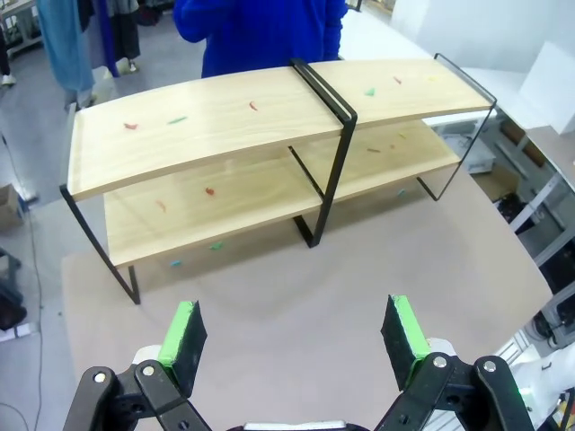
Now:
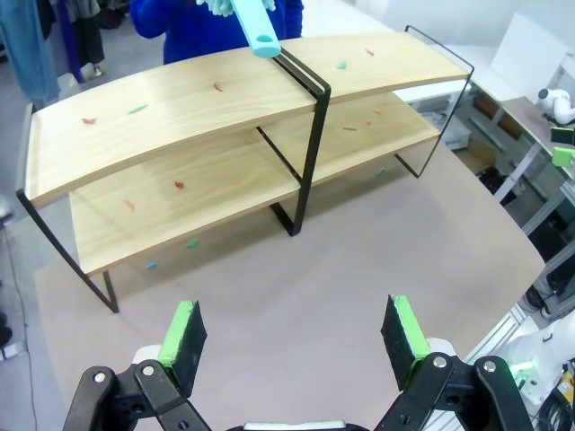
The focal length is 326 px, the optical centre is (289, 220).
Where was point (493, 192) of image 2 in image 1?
[510, 219]
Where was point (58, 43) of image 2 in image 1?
[95, 36]
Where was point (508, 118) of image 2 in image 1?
[532, 147]
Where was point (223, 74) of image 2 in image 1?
[259, 93]
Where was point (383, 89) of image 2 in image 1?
[406, 118]
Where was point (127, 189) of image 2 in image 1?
[159, 191]
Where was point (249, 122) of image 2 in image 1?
[279, 142]
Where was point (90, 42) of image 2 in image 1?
[126, 38]
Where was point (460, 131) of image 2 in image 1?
[485, 155]
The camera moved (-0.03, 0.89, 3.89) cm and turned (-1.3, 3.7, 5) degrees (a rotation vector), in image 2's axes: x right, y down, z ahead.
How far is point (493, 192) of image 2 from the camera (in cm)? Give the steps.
Same point in image 1: (510, 219)
Lens distortion: too large to triangulate
Depth by eye ~ 196.9 cm
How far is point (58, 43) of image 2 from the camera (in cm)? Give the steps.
Same point in image 1: (95, 36)
Lens distortion: too large to triangulate
Depth by eye ~ 181.7 cm
